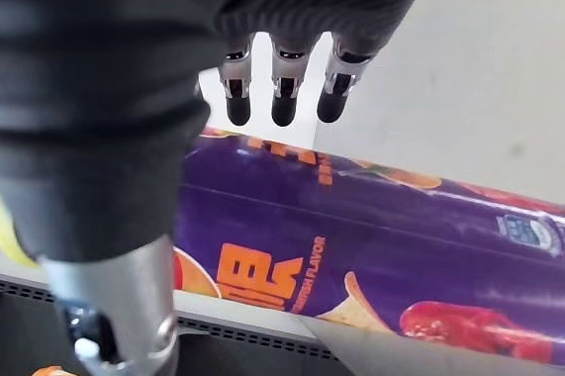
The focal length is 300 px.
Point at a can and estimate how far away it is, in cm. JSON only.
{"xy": [377, 248], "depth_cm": 10.0}
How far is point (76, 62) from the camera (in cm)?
4.2
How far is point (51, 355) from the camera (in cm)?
58.9
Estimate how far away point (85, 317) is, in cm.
6.5
